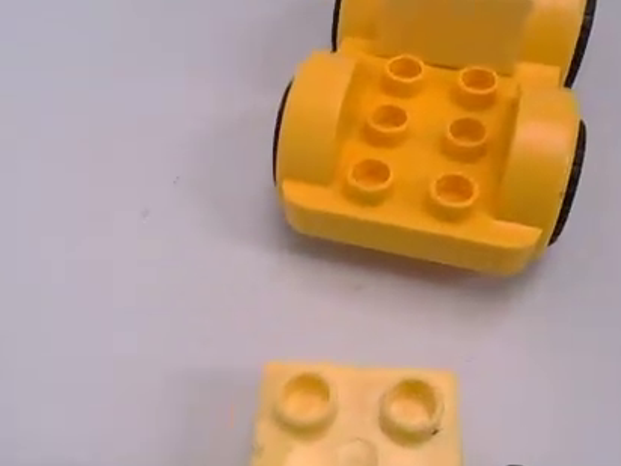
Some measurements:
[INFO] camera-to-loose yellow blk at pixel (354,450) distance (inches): 3.3
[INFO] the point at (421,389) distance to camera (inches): 3.5
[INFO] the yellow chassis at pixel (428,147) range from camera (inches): 4.7
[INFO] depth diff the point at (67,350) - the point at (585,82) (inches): -1.6
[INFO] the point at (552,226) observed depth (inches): 4.3
